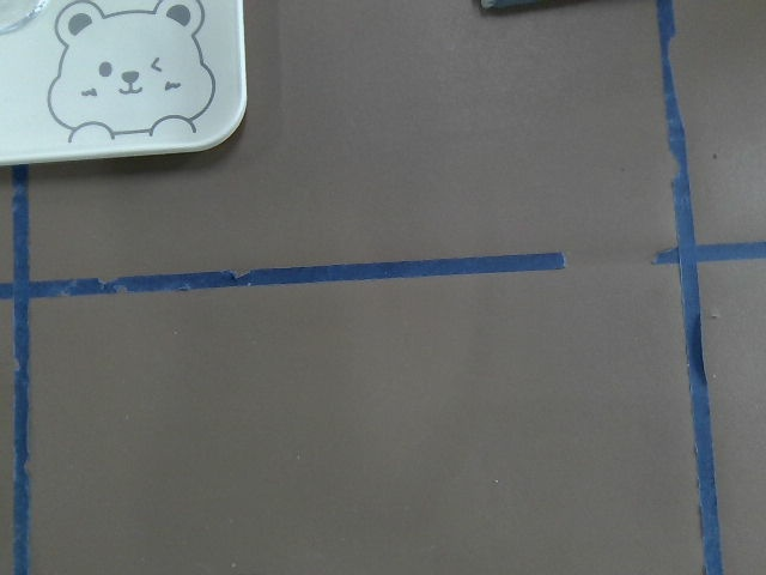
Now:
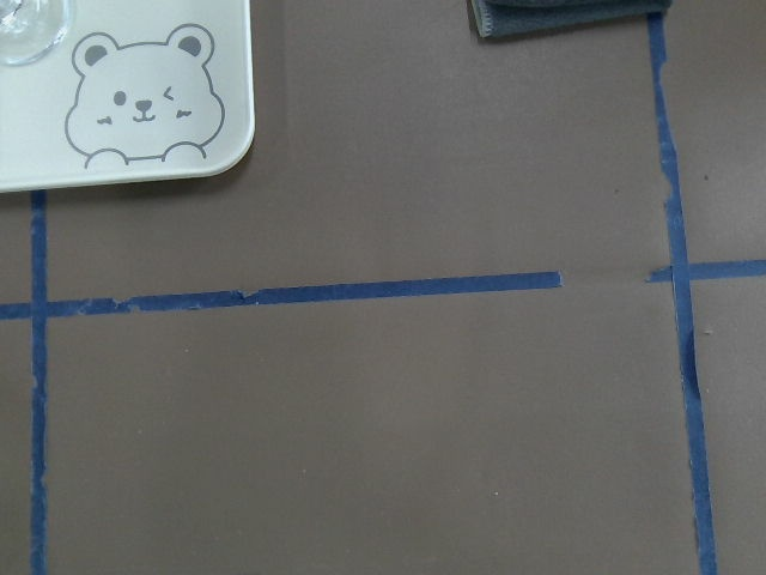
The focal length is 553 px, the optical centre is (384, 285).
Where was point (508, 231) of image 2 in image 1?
[510, 211]
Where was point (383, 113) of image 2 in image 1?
[381, 86]
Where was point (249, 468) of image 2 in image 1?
[241, 455]
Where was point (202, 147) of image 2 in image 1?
[192, 121]
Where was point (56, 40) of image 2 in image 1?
[38, 7]
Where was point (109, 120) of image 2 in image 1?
[94, 92]
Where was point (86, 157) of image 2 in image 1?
[70, 131]
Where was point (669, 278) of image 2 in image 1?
[676, 260]
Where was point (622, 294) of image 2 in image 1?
[628, 276]
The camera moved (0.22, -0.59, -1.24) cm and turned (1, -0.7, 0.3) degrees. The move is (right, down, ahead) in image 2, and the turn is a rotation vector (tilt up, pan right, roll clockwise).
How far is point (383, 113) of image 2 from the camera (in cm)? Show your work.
Same point in image 1: (381, 86)
Lens distortion: small
Without the rotation = (381, 86) rotated by (-1, 0.7, -0.3) degrees = (387, 97)
Parallax in y = 97 - 113 = -16 px
Pixels from centre = 97 - 285 = -188 px
Depth = (focal length * move down - pixels from centre * move ahead) / parallax = (553 * (-0.59) - (-188) * (-1.24)) / (-16) = (-326.27 - 233.12) / (-16) = -559.39 / (-16) = 35.0 cm
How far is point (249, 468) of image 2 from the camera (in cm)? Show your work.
Same point in image 1: (241, 455)
Lens distortion: small
Without the rotation = (241, 455) rotated by (-1, 0.7, -0.3) degrees = (248, 466)
Parallax in y = 466 - 468 = -2 px, too small to triangulate
Depth ~ 33.4 cm
